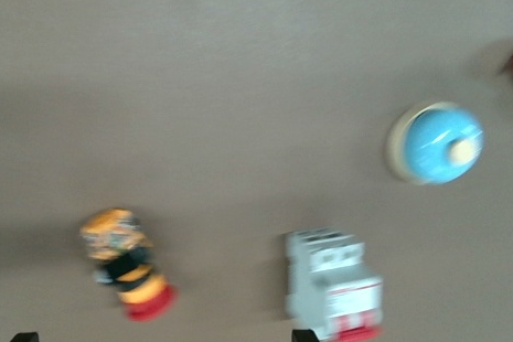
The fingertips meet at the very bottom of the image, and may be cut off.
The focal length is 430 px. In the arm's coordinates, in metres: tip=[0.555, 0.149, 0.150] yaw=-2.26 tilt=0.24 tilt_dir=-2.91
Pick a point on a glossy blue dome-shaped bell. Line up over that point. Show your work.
Glossy blue dome-shaped bell: at (436, 141)
Going straight down, the gripper lands at: (136, 211)
Offset right in the image ≈ 0.220 m
Offset up in the image ≈ 0.046 m
Image right, in the arm's axes = (cos(yaw), sin(yaw)) = (cos(-2.26), sin(-2.26)) = (-0.636, -0.772)
Image up, in the arm's axes = (-sin(yaw), cos(yaw)) = (0.772, -0.636)
Move = offset right · image right + offset up · image up = 0.220 · (-0.636, -0.772) + 0.046 · (0.772, -0.636) = (-0.104, -0.199) m
Target = tip + move = (0.555, 0.149) + (-0.104, -0.199) = (0.451, -0.050) m
Length of the move = √((-0.104)² + (-0.199)²) = 0.225 m
Lined up to begin with (within 0.02 m)? 0.225 ≥ 0.02, so no
